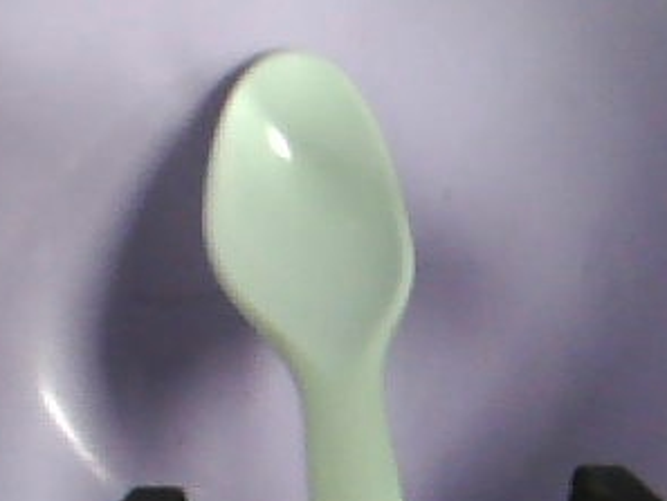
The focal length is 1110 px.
Less than 30 centimetres between the lens and point (257, 111)? Answer yes or no. Answer: Yes
How far is point (605, 219) from where the picture was taken? (in cm) Digits only. Answer: 17.9
i need the depth for point (340, 275)
(in cm) Digits only. Answer: 16.6
How far off is point (605, 219) from point (257, 111)? (in cm) Digits only. Answer: 5.9
Guess how far point (351, 383) is from the lens. (in cm) Digits only. Answer: 16.7
Can you measure point (416, 183) to point (351, 383)? (in cm) Digits only. Answer: 3.4
What's the depth to point (416, 183)? (in cm) Digits only. Answer: 17.8
From where this photo was taken, how far away is point (86, 490)? (in cm) Digits only. Answer: 17.1
